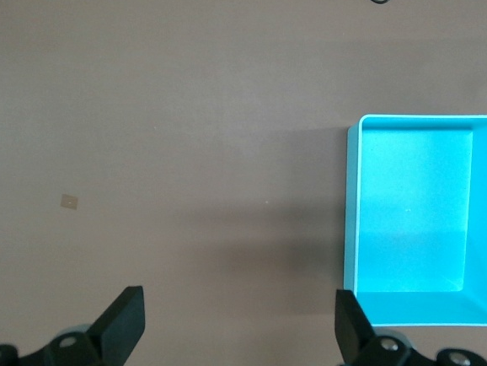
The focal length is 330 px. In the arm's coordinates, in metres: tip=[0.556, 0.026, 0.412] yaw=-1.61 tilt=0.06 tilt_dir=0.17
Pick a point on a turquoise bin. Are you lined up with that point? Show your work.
Turquoise bin: at (352, 211)
Going straight down, the gripper lands at: (258, 198)
Offset right in the image ≈ 0.150 m
Offset up in the image ≈ -0.013 m
Image right, in the arm's axes = (cos(yaw), sin(yaw)) = (cos(-1.61), sin(-1.61)) = (-0.039, -0.999)
Image up, in the arm's axes = (-sin(yaw), cos(yaw)) = (0.999, -0.039)
Move = offset right · image right + offset up · image up = 0.150 · (-0.039, -0.999) + (-0.013) · (0.999, -0.039) = (-0.019, -0.149) m
Target = tip + move = (0.556, 0.026) + (-0.019, -0.149) = (0.537, -0.123) m
Length of the move = √((-0.019)² + (-0.149)²) = 0.150 m
Lined up (within 0.02 m)? 0.150 ≥ 0.02, so no
